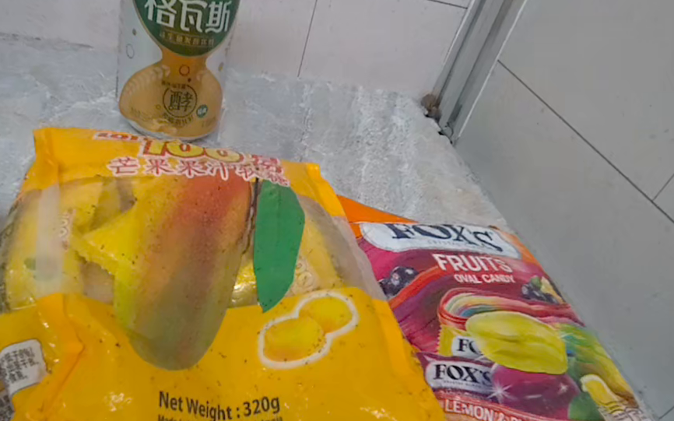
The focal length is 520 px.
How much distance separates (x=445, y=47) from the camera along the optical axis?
53.2cm

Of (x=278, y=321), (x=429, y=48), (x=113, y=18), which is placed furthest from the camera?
(x=429, y=48)

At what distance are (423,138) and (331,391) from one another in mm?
316

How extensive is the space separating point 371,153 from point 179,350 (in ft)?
0.86

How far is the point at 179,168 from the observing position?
7.84 inches

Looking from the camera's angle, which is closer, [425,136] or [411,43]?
[425,136]

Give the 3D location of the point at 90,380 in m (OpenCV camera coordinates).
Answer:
(-0.070, 0.045, 0.137)

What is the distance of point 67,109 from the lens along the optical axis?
1.054 ft

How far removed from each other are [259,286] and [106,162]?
0.243 feet

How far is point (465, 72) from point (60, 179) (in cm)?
42.2

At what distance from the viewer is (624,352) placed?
377 mm

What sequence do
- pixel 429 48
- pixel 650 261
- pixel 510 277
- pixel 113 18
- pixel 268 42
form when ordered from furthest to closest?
1. pixel 429 48
2. pixel 268 42
3. pixel 113 18
4. pixel 650 261
5. pixel 510 277

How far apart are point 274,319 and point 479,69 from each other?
41.1 centimetres

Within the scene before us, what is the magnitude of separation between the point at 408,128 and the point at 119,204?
1.022ft

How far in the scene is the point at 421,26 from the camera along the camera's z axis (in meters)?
0.51

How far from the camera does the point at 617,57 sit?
0.41 m

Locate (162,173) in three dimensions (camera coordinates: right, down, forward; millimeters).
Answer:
(-67, -12, 194)

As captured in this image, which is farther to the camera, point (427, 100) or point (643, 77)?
point (427, 100)

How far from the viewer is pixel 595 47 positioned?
0.43 m

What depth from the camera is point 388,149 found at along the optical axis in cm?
41.4

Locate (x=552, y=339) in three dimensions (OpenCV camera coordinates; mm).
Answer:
(95, 56, 242)

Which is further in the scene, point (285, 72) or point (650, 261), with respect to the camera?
point (285, 72)

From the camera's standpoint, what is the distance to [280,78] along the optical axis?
0.45 metres
